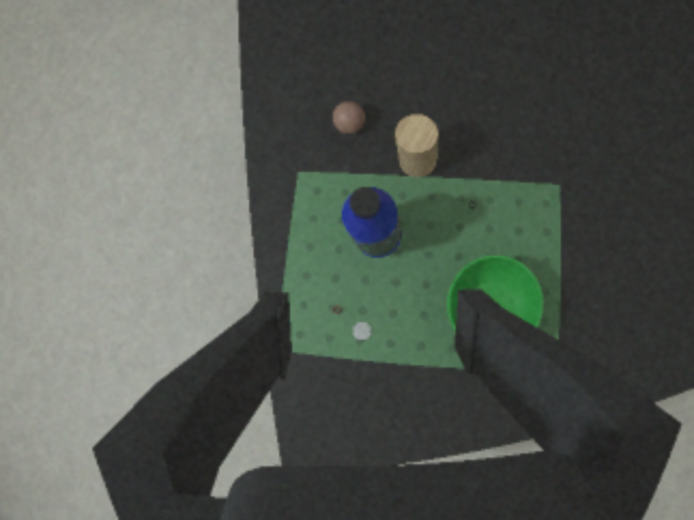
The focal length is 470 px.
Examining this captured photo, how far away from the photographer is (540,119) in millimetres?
576

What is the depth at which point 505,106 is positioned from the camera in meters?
0.587

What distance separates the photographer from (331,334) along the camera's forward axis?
569mm

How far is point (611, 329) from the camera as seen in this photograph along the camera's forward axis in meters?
0.513

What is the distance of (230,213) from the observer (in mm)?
1313

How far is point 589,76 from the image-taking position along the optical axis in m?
0.575

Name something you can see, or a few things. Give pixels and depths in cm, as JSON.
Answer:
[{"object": "bowl", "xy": [501, 284], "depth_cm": 54.2}, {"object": "cylinder", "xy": [417, 145], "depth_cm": 51.4}, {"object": "ball", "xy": [349, 117], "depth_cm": 57.6}, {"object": "coin", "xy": [362, 329], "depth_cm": 56.2}, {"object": "bottle", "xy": [372, 222], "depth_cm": 46.5}]

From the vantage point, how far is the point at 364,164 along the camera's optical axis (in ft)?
1.980

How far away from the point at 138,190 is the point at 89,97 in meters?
0.504

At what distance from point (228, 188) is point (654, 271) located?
1.125m

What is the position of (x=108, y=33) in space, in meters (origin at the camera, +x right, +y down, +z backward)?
(-0.968, -0.893, -1.560)

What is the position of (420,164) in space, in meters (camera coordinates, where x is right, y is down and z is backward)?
(0.087, -0.113, -0.546)

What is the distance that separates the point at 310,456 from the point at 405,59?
55.1 centimetres

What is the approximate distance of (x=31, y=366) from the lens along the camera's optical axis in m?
1.336
